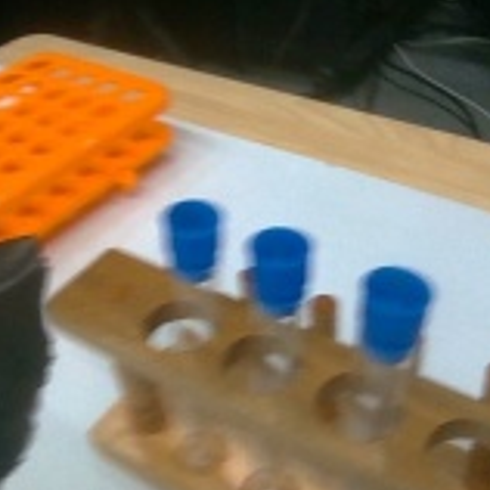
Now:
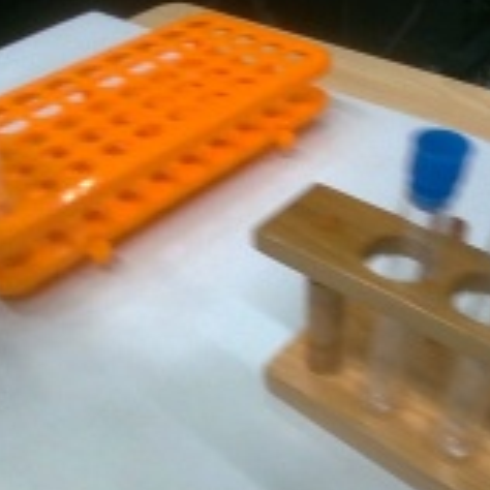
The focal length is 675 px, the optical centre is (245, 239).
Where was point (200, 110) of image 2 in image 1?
[30, 161]
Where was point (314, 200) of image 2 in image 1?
[106, 267]
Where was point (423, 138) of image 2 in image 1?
[176, 212]
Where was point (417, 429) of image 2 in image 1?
[235, 484]
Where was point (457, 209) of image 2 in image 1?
hidden
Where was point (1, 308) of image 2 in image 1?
out of view
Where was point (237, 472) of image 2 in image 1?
out of view
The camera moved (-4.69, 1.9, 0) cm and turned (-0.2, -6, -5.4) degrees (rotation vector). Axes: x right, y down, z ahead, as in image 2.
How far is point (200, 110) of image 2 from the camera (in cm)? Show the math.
In image 1: (30, 161)
Lens distortion: small
With the camera's turn undone = (30, 161) rotated by (0.2, 6, 5.4) degrees = (114, 145)
Shift in x = 114 - 200 = -86 px
Pixels from centre = 114 - 245 = -131 px
Depth = (focal length · move right - pixels from centre · move ahead) / shift = (675 · (-4.69) - (-131) · 0) / (-86) = (-3165.75 - 0) / (-86) = -3165.75 / (-86) = 36.8 cm
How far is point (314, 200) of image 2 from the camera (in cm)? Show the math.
In image 1: (106, 267)
Lens distortion: small
With the camera's turn undone = (106, 267) rotated by (0.2, 6, 5.4) degrees = (176, 255)
Shift in x = 176 - 314 = -138 px
Pixels from centre = 176 - 245 = -69 px
Depth = (focal length · move right - pixels from centre · move ahead) / shift = (675 · (-4.69) - (-69) · 0) / (-138) = (-3165.75 - 0) / (-138) = -3165.75 / (-138) = 22.9 cm
